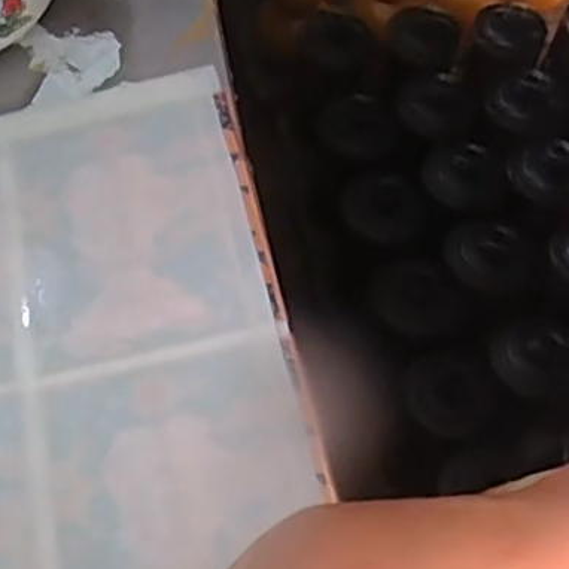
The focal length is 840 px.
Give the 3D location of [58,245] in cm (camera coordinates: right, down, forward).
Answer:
(-10.8, -1.9, 39.3)

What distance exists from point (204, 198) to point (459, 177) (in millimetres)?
467

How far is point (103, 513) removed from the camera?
32.9cm

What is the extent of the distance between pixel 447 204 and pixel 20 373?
0.541 metres

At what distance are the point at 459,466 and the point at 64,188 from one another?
48.6 centimetres

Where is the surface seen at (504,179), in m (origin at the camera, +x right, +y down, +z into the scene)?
(0.207, -0.099, 0.811)

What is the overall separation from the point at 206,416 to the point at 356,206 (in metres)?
0.467

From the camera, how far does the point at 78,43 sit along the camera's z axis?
45.4 cm

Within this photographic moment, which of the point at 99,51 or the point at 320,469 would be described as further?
the point at 99,51

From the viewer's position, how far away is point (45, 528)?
1.069 ft

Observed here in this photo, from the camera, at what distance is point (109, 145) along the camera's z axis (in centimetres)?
42.3

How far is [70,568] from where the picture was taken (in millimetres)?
317

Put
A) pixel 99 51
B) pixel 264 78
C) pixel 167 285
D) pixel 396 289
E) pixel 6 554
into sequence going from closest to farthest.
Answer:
pixel 6 554, pixel 167 285, pixel 99 51, pixel 396 289, pixel 264 78

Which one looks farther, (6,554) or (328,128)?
(328,128)

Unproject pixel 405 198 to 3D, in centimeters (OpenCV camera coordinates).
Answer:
(11.3, -8.1, 79.8)

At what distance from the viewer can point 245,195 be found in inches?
15.68

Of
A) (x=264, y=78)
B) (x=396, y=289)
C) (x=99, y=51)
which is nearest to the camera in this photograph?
(x=99, y=51)

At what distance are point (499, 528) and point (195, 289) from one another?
183 millimetres

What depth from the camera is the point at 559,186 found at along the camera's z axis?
0.826 metres

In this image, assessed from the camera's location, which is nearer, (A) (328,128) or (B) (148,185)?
(B) (148,185)

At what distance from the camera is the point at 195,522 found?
327mm

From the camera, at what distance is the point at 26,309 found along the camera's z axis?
0.375m

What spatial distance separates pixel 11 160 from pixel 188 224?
10.4 cm
